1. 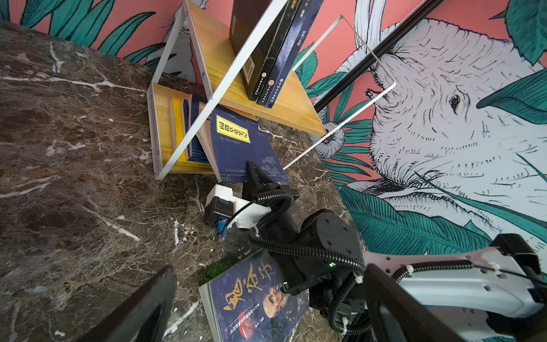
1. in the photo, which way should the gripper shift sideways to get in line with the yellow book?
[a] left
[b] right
a
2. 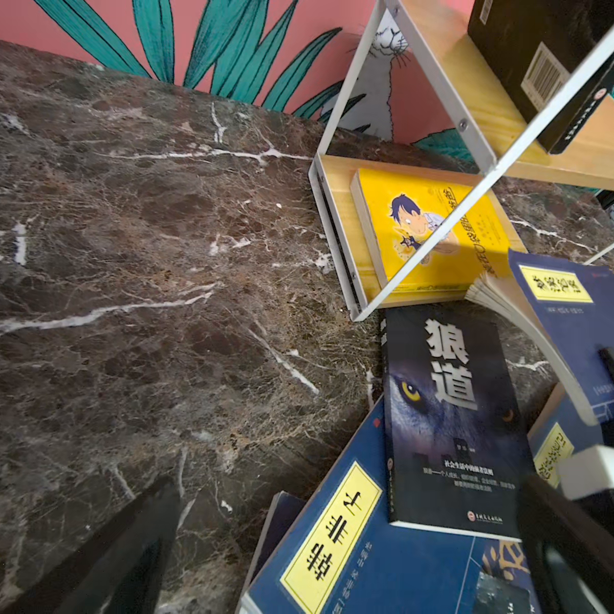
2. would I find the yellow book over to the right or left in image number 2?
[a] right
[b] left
a
